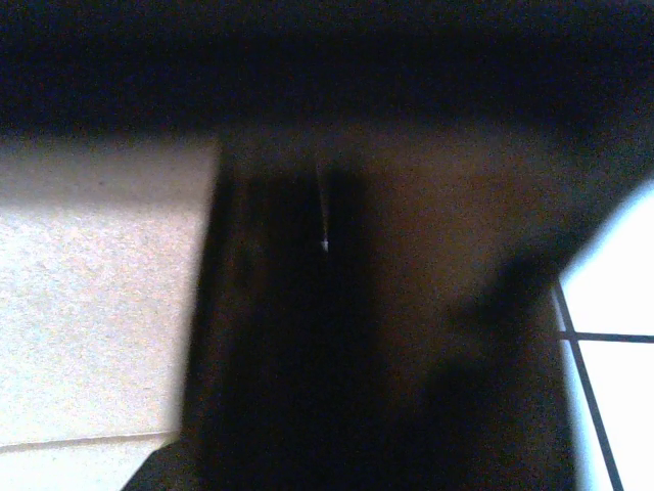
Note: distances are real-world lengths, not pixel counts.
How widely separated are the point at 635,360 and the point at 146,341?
0.212 m

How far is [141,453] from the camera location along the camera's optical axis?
15.4 centimetres

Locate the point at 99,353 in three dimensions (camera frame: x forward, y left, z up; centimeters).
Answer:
(17.8, 10.1, -4.6)

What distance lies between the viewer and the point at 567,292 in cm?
18.8

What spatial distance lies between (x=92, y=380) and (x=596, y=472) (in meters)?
0.202

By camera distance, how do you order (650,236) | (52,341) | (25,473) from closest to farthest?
1. (25,473)
2. (52,341)
3. (650,236)

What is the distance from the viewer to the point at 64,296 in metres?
0.195

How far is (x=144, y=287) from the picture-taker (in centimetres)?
19.7

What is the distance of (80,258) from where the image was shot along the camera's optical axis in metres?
0.208

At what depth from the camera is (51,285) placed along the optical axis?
0.199m

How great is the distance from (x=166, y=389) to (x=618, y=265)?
0.715ft

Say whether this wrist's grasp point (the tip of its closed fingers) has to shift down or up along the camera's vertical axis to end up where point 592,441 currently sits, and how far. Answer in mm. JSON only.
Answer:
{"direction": "down", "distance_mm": 39}

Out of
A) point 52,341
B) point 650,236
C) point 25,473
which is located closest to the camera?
point 25,473

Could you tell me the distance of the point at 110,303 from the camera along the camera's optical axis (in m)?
0.192

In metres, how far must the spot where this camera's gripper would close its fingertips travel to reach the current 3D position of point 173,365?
0.107

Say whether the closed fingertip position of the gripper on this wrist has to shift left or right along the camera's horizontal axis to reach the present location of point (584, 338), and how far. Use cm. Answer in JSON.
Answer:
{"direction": "right", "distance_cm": 11.1}

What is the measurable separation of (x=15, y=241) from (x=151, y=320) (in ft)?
0.323

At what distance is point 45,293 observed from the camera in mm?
197

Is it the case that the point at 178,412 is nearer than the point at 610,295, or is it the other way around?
the point at 178,412

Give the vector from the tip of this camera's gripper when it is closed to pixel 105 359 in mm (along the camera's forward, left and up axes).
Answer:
(83, 99, -14)

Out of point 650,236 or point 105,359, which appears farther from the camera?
point 650,236

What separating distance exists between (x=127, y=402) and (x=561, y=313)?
19.3 centimetres

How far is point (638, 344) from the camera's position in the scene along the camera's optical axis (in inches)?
6.81

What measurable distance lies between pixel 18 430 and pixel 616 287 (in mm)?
267

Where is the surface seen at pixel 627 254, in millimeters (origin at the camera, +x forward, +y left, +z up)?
(199, -150, -2)

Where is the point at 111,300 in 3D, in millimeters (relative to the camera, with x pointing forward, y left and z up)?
(193, 104, -24)

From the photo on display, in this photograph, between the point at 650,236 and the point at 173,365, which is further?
the point at 650,236
